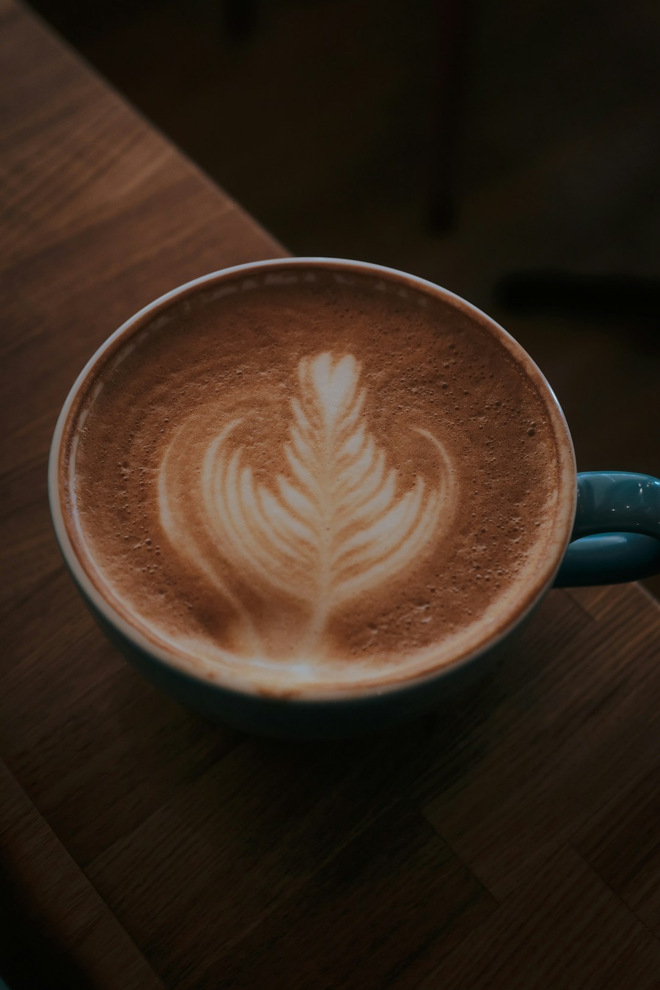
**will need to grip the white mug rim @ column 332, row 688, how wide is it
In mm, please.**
~104 millimeters

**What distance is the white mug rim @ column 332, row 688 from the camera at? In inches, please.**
~10 inches

